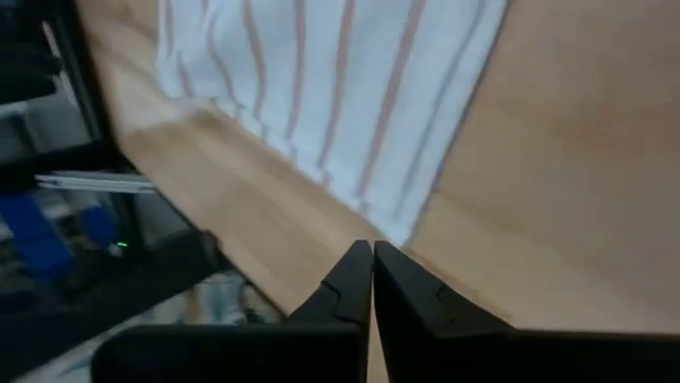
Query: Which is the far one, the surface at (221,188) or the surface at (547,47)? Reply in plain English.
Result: Looking at the surface at (221,188) and the surface at (547,47), the one further back is the surface at (221,188).
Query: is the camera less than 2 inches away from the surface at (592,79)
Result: no
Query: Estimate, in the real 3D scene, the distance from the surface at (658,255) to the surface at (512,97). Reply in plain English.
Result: From the surface at (658,255) to the surface at (512,97) it is 3.1 inches.
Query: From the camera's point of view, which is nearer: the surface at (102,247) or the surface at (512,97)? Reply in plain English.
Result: In the depth comparison of the surface at (102,247) and the surface at (512,97), the closer one is the surface at (512,97).
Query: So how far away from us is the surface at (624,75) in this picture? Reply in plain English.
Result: The camera's distance to the surface at (624,75) comes out to 4.4 inches.
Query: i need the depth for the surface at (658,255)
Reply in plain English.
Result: The camera sees the surface at (658,255) at a depth of 4.9 inches.
